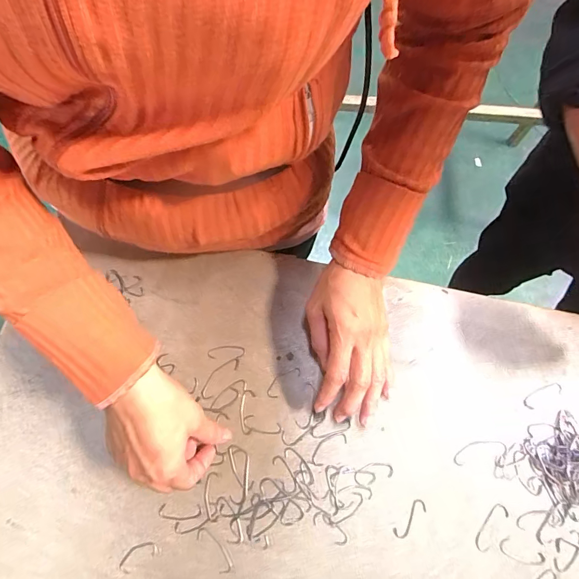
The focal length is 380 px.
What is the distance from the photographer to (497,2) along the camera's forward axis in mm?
237

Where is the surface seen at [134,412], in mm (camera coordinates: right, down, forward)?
(-111, 88, 275)

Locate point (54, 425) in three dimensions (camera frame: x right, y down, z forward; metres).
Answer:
(-0.223, 0.129, 0.365)

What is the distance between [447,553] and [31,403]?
1.335ft

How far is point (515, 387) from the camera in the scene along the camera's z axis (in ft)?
1.250

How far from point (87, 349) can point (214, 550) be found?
0.697 feet

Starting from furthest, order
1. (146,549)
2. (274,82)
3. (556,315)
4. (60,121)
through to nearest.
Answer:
(556,315) → (146,549) → (60,121) → (274,82)

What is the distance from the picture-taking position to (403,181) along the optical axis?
12.55 inches

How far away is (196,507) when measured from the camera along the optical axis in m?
0.342

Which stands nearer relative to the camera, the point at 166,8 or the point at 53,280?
the point at 166,8

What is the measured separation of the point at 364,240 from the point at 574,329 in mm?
252

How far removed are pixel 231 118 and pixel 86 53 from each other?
0.076 metres

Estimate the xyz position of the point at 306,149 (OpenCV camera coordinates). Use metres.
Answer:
(0.013, -0.101, 0.277)

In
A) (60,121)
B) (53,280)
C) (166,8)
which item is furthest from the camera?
(53,280)

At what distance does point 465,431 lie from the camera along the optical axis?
1.206ft

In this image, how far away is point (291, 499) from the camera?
1.134ft

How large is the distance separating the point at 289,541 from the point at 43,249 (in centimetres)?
30.7

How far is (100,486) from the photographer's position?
1.137 ft

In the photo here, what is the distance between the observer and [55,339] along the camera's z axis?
256 millimetres

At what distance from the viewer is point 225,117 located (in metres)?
0.209

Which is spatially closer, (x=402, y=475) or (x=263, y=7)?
(x=263, y=7)

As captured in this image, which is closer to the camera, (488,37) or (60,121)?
(60,121)

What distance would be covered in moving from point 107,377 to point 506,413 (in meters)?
0.359
